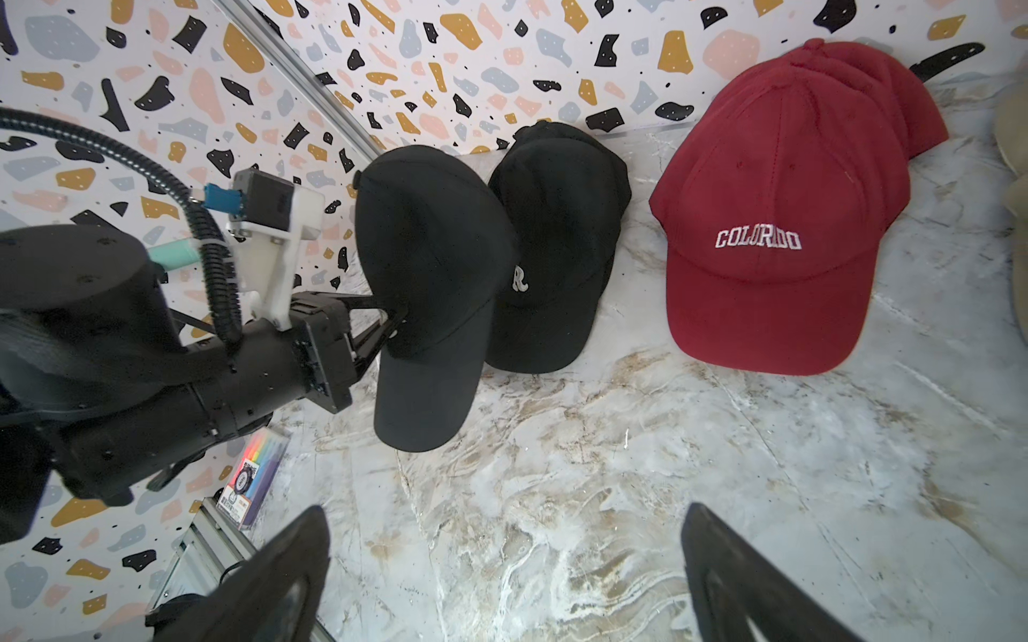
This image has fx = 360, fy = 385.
> Can you measure the black cap near (437,244) to the red cap near (779,197) (inches)? Return JSON.
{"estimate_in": 11.6}
> Length of the red cap near (779,197) (longest side) (inches)? Return JSON.
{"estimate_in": 12.1}
> Please tell me the depth of the black cap near (437,244) as seen from the camera. Use inches. Return JSON.
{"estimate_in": 12.5}
